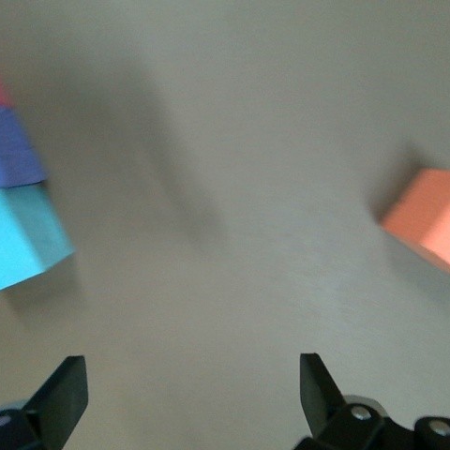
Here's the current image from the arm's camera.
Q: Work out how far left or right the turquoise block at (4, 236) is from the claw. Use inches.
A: 5.0 inches left
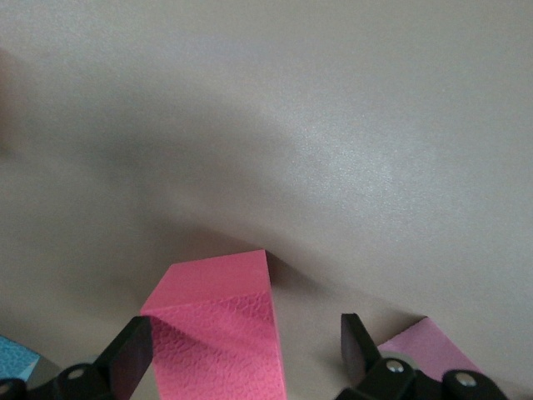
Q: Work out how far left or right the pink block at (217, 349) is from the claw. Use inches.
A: 0.5 inches left
